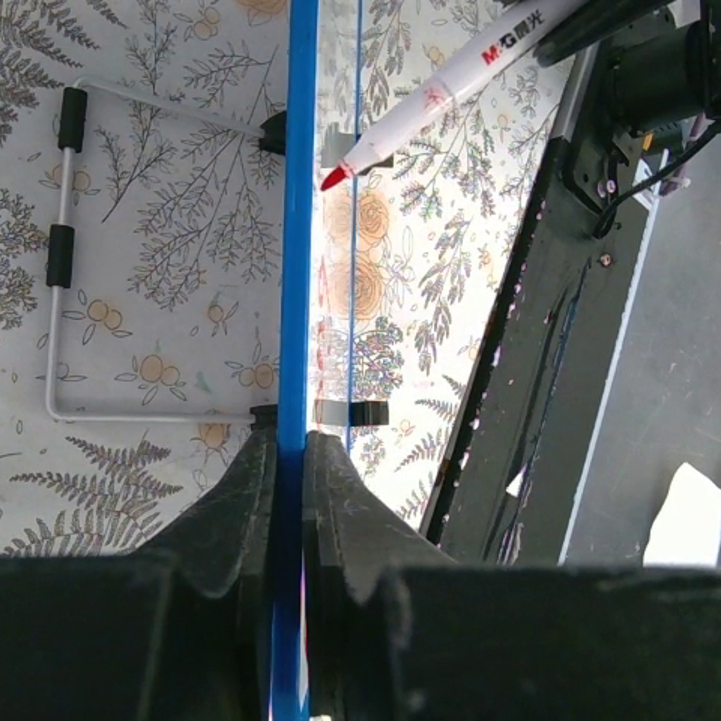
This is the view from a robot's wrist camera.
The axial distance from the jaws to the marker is 6cm.
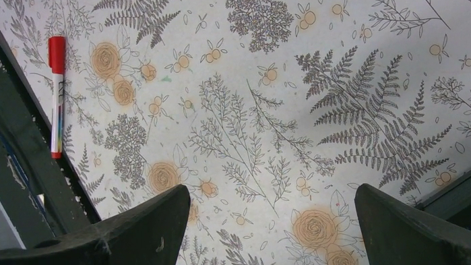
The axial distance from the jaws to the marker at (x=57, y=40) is 23cm.
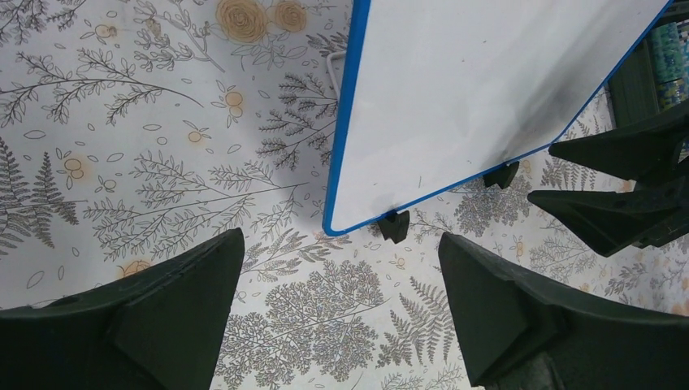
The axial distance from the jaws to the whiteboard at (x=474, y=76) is 11cm.
